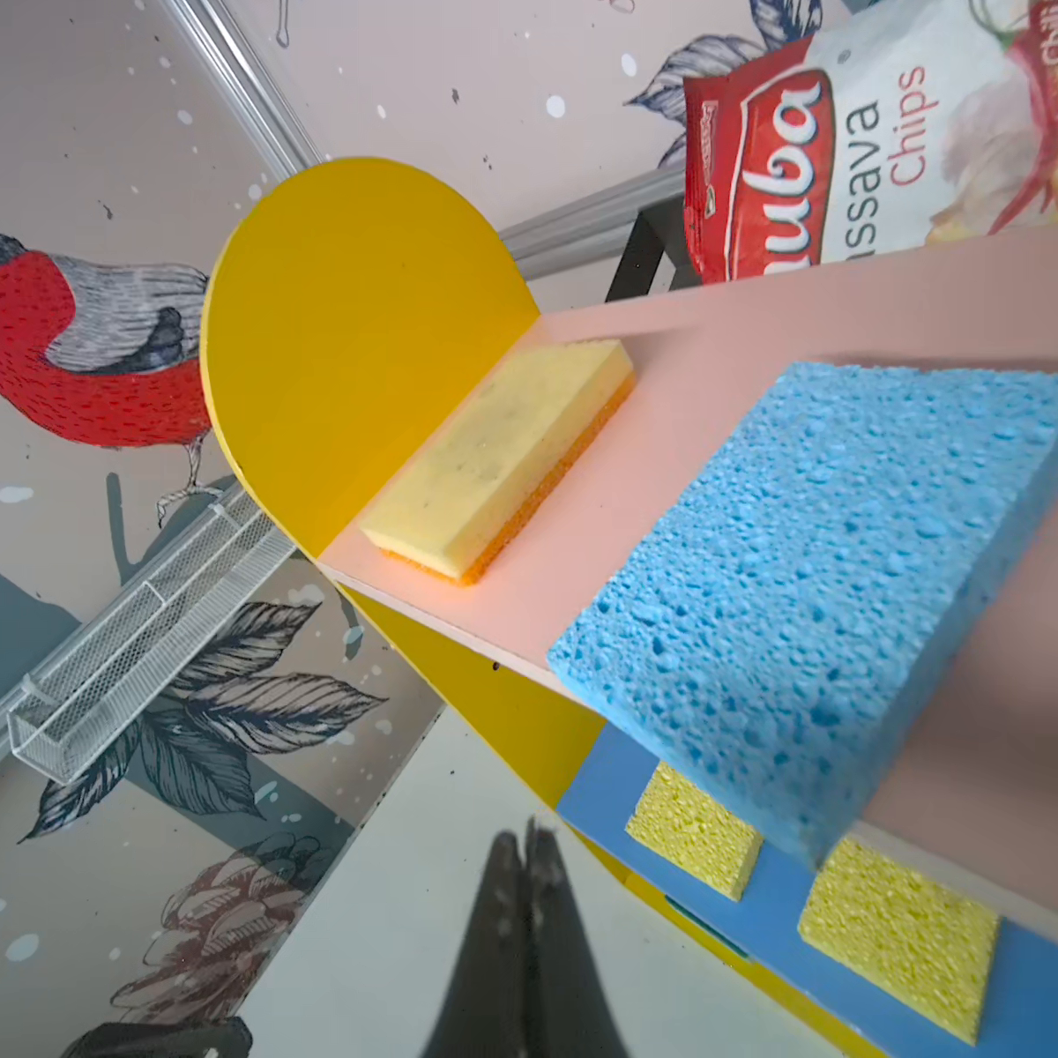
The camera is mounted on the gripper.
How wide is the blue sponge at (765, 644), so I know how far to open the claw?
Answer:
7.6 centimetres
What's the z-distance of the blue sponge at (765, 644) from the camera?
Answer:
13.0 centimetres
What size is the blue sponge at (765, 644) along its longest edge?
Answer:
12.0 centimetres
